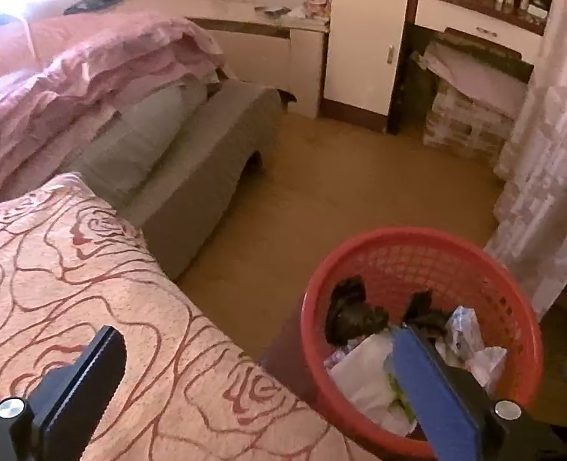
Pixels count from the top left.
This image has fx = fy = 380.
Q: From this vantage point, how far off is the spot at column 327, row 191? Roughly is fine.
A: It's 49 inches away.
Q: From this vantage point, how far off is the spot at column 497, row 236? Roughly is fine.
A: It's 36 inches away.
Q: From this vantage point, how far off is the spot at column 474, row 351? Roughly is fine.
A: It's 11 inches away.
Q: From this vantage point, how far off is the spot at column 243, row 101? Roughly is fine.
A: It's 41 inches away.
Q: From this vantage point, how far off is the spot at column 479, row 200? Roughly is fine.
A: It's 48 inches away.
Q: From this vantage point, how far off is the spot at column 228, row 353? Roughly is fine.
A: It's 8 inches away.
